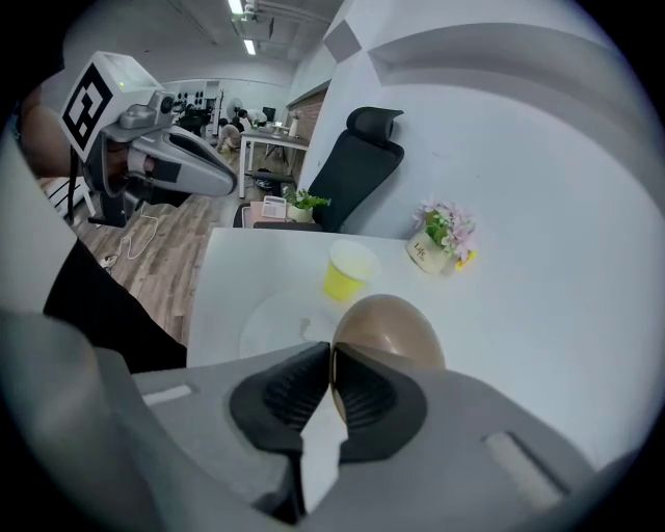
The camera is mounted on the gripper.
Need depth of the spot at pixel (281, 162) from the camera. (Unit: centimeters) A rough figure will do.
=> Approximately 304 cm.
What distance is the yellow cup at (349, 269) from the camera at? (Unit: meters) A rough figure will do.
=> Approximately 0.20 m.
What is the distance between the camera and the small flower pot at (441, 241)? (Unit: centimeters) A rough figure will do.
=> Approximately 33 cm.
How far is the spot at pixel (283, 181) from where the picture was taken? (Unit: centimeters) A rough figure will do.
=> Approximately 87 cm.
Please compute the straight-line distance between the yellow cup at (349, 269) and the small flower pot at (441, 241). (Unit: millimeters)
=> Approximately 273 mm.
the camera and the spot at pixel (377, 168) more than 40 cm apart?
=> Yes.
